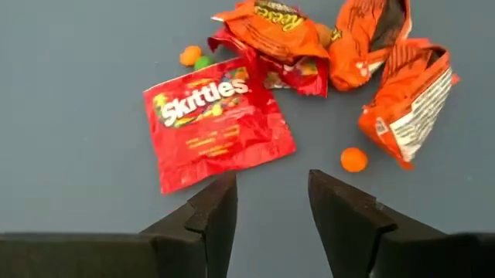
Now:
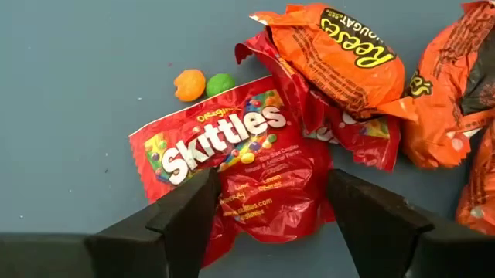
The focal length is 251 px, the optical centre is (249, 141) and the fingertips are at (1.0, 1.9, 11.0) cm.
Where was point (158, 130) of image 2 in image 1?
[162, 90]
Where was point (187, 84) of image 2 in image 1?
[188, 55]
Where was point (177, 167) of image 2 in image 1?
[170, 115]
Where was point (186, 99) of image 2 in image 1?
[187, 64]
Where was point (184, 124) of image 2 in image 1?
[179, 88]
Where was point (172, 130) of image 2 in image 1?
[171, 91]
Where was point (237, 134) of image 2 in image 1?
[213, 96]
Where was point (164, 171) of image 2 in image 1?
[162, 117]
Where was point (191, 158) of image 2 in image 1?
[180, 110]
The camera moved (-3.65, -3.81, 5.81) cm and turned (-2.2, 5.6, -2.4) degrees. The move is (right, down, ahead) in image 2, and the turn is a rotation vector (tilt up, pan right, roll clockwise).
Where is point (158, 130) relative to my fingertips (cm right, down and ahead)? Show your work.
Same point in image 1: (162, 90)
Lens distortion: small
Without the rotation = (162, 90) rotated by (2.2, -5.6, 2.4) degrees = (135, 73)
Parallax in y = 73 - 130 = -57 px
Pixels from centre = 73 - 141 = -68 px
Depth = (focal length * move down - pixels from centre * move ahead) / parallax = (251 * (-3.81) - (-68) * 5.81) / (-57) = (-956.31 - (-395.08)) / (-57) = -561.23 / (-57) = 9.8 cm
Right of the camera = (x - centre x) * depth / focal length = (158 - 249) * 9.8 / 251 = -3.6 cm
Down from the camera = (y - centre y) * depth / focal length = (130 - 141) * 9.8 / 251 = -0.4 cm
From the fingertips = (right, down, depth) - fingertips = (-3.6, -0.4, 9.8) - (1.0, 1.9, 11.0) = (-4.6, -2.3, -1.2) cm
Between the fingers? no
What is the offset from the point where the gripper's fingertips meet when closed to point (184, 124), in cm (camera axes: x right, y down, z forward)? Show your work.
Same point in image 1: (179, 88)
Lens distortion: small
Without the rotation = (179, 88) rotated by (2.2, -5.6, 2.4) degrees = (154, 72)
Parallax in y = 72 - 124 = -52 px
Pixels from centre = 72 - 141 = -69 px
Depth = (focal length * move down - pixels from centre * move ahead) / parallax = (251 * (-3.81) - (-69) * 5.81) / (-52) = (-956.31 - (-400.89)) / (-52) = -555.42 / (-52) = 10.7 cm
Right of the camera = (x - centre x) * depth / focal length = (184 - 249) * 10.7 / 251 = -2.8 cm
Down from the camera = (y - centre y) * depth / focal length = (124 - 141) * 10.7 / 251 = -0.7 cm
From the fingertips = (right, down, depth) - fingertips = (-2.8, -0.7, 10.7) - (1.0, 1.9, 11.0) = (-3.8, -2.6, -0.3) cm
Between the fingers? no
